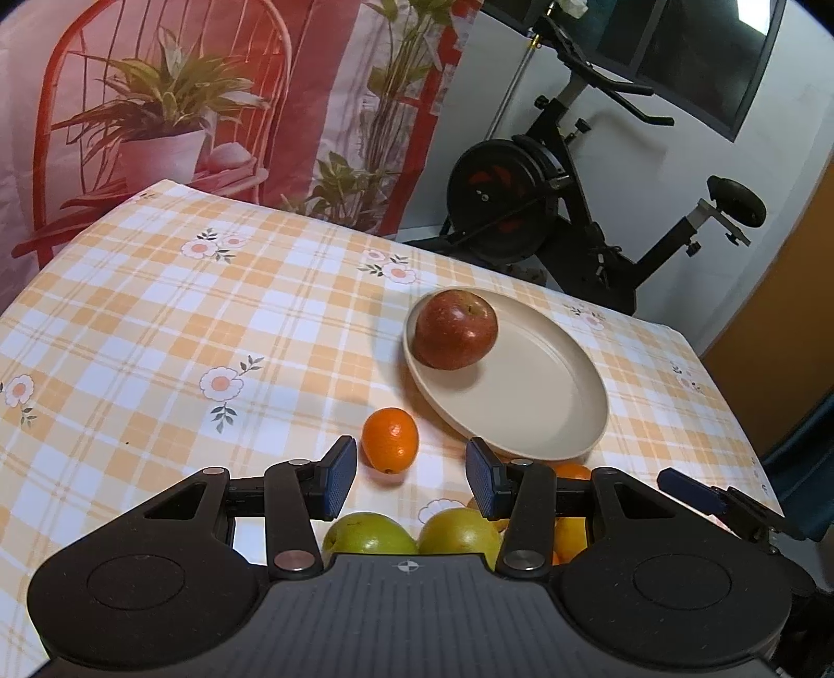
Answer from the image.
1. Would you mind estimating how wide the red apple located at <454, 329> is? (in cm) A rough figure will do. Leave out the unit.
7
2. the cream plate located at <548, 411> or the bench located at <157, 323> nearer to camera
bench
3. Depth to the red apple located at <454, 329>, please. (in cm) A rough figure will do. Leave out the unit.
28
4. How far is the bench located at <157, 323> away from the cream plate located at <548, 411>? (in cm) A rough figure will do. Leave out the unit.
33
